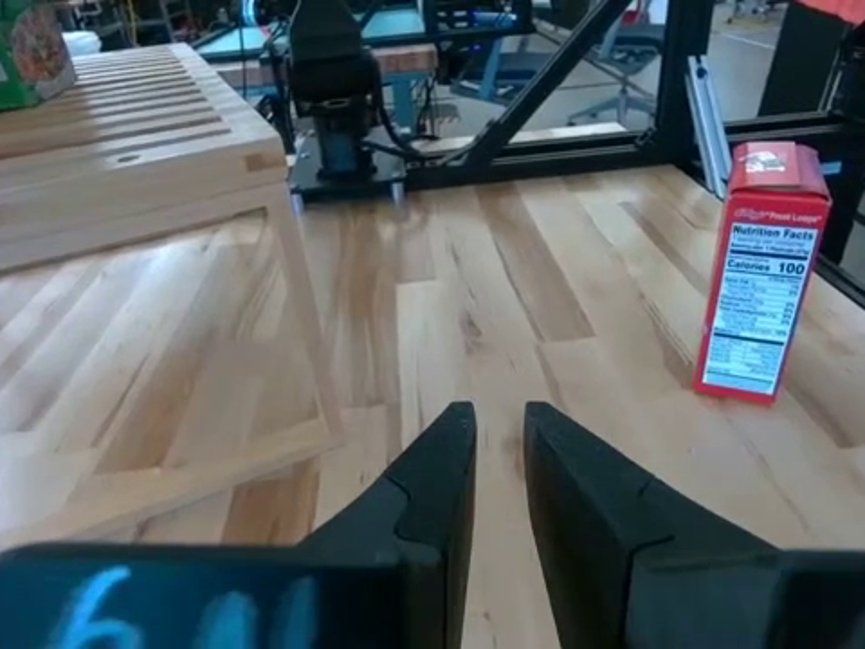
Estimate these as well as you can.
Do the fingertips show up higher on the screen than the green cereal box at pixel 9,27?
no

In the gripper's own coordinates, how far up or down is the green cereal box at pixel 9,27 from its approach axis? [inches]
up: 3.9

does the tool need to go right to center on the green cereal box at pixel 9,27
no

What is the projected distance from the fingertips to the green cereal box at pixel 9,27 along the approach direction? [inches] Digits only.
9.3

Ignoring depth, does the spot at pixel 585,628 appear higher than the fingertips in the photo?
no

